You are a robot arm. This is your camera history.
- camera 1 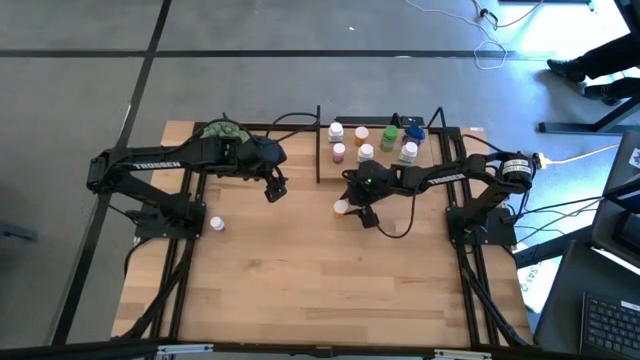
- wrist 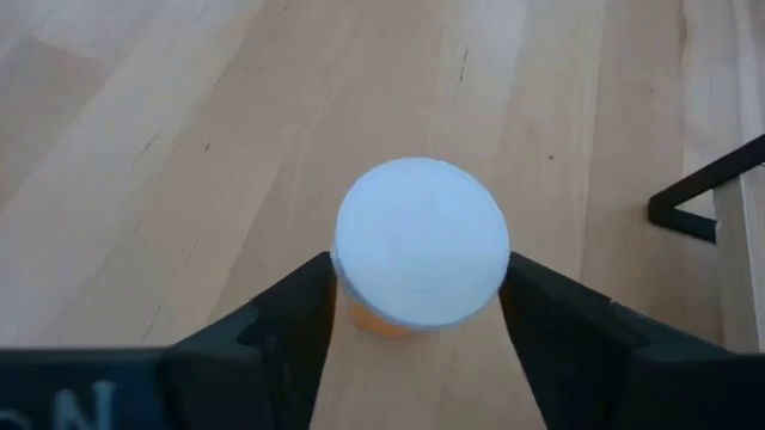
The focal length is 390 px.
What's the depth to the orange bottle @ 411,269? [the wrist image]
The distance from the camera to the orange bottle @ 411,269 is 9.2 cm.
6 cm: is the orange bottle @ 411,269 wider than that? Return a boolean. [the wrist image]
False
